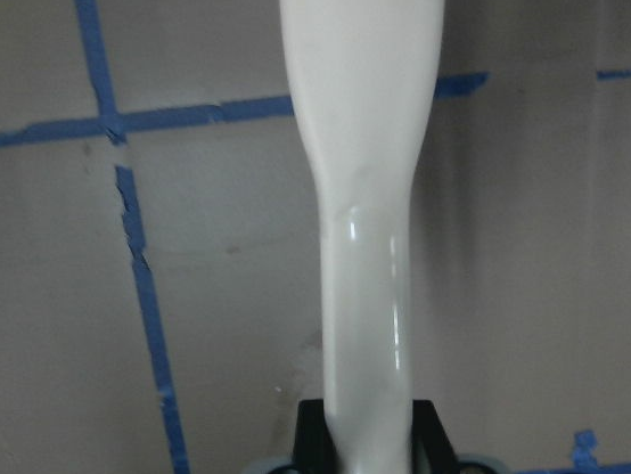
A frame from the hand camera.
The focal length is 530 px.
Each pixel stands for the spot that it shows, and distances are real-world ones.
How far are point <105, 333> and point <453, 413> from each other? 8.0 inches
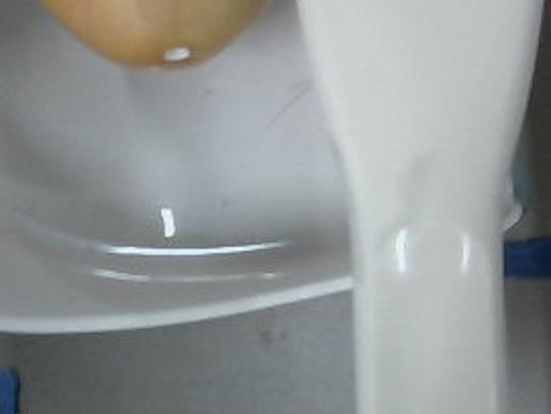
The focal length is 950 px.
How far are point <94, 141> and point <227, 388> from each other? 2.9 inches
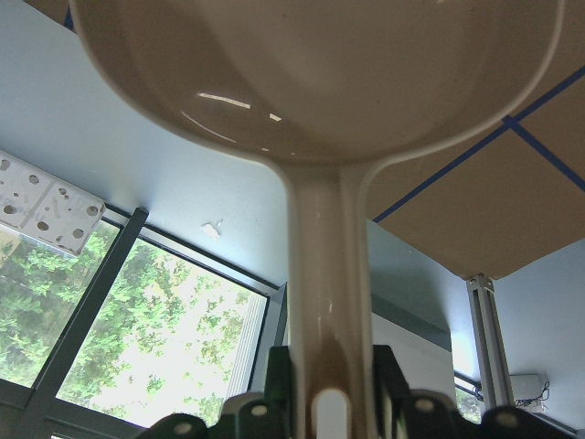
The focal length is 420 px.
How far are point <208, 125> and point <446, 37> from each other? 5.0 inches
